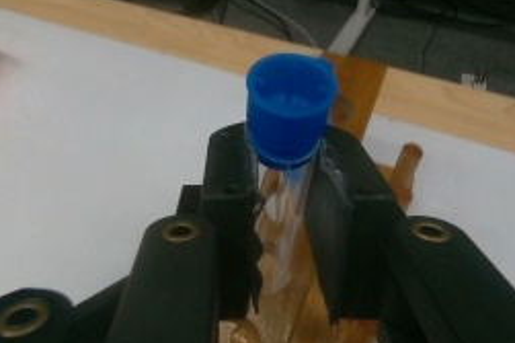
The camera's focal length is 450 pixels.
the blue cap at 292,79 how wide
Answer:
about 1.4 centimetres
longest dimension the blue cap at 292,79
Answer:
about 2.0 centimetres
